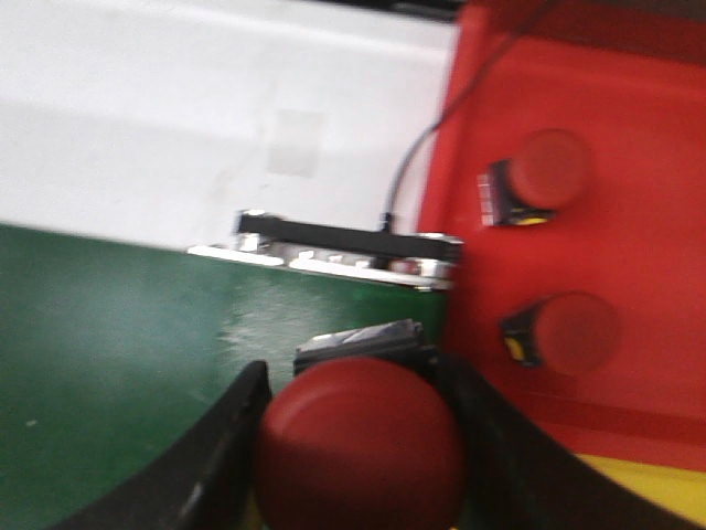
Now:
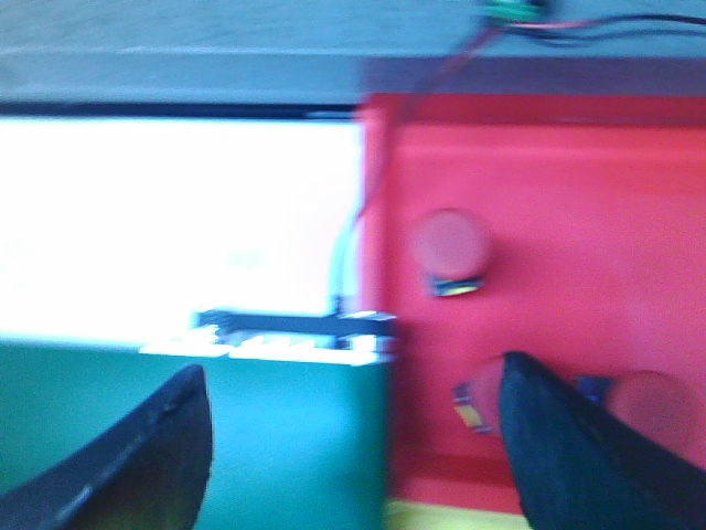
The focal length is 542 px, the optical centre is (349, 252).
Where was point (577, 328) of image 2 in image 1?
[641, 272]
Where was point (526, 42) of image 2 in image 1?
out of view
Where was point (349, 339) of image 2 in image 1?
[421, 261]
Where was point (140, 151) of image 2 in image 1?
[176, 24]
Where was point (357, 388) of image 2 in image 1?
[426, 313]
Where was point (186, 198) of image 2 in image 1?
[228, 85]
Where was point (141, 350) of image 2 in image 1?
[190, 250]
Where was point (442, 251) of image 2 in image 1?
[539, 174]
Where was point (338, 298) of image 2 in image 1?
[387, 218]
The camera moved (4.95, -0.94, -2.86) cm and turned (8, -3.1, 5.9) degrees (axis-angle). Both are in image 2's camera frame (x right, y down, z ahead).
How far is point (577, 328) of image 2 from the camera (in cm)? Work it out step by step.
Same point in image 1: (641, 272)
Lens distortion: small
Corrected for the turn = (641, 272) rotated by (-8, 3.1, -5.9) degrees = (688, 317)
Shift in x = 688 - 577 = 111 px
Pixels from centre = 688 - 349 = 339 px
Depth = (focal length * move right - pixels from centre * move ahead) / shift = (542 * 4.95 - 339 * (-2.86)) / 111 = (2682.9 - (-969.54)) / 111 = 3652.44 / 111 = 32.9 cm
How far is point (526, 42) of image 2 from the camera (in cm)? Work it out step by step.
Same point in image 1: out of view, so can't triangulate
Depth by eye ~ 27.5 cm
